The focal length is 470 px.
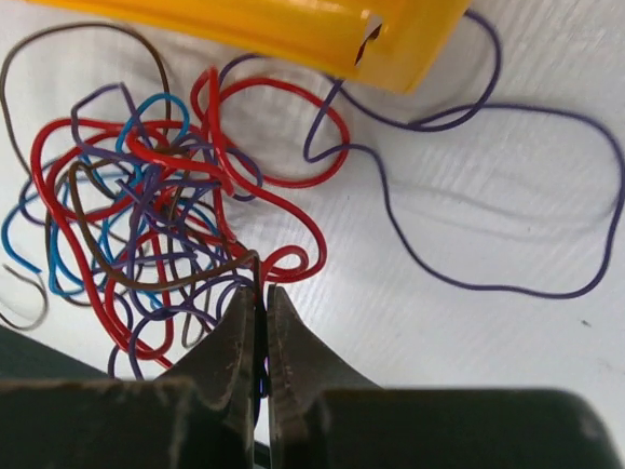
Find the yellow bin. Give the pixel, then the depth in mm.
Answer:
(240, 8), 105 mm

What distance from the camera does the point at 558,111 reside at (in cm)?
14.4

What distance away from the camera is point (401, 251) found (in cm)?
18.5

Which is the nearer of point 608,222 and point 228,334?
point 228,334

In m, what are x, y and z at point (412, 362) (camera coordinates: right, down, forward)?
(0.045, 0.059, 0.219)

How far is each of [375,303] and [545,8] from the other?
0.122m

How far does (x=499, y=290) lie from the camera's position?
0.608 ft

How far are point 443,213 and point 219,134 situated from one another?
0.084 metres

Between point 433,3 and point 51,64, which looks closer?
point 433,3

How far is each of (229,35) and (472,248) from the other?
0.115m

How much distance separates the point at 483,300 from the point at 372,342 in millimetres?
53

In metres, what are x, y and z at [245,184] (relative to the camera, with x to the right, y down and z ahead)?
(-0.024, -0.018, 0.162)

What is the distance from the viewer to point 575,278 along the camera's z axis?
0.175 metres

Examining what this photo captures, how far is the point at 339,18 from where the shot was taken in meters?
0.101

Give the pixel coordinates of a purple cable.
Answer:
(520, 291)

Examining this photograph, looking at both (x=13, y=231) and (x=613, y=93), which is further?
(x=13, y=231)

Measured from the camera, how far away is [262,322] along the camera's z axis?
108 millimetres

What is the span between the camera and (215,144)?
156 mm

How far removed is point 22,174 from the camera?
0.206 meters
